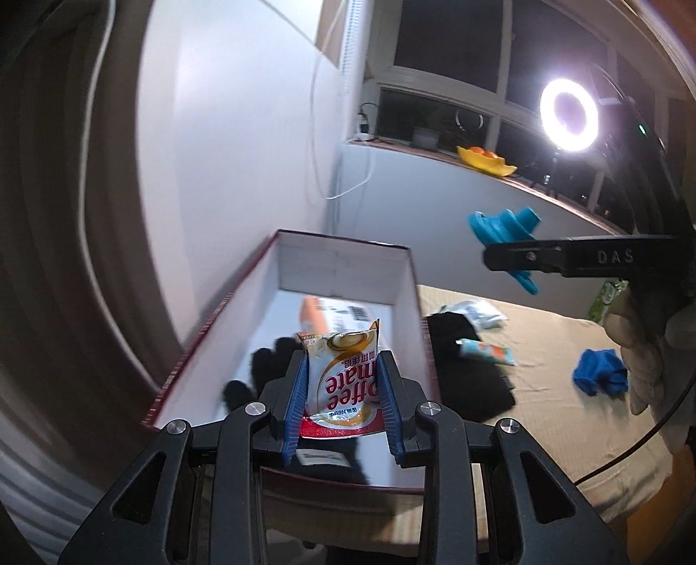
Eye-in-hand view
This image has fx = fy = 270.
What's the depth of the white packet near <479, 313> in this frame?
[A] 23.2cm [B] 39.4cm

B

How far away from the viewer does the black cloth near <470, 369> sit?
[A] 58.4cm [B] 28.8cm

B

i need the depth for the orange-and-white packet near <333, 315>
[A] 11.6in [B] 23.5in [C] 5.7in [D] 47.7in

A

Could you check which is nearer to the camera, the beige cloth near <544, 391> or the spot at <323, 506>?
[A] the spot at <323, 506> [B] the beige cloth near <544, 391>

A

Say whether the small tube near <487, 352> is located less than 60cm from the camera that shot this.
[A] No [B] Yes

B

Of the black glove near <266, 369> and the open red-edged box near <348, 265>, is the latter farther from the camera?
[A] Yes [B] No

A

